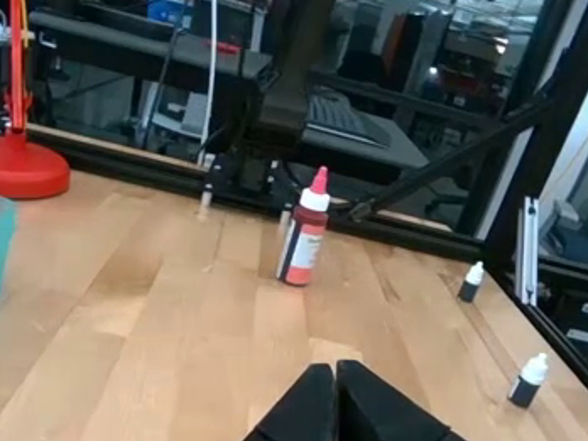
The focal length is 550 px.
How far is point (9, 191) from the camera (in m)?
0.566
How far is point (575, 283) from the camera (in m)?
0.802
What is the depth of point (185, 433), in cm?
32.4
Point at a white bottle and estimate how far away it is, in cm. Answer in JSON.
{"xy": [531, 377], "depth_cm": 45.2}
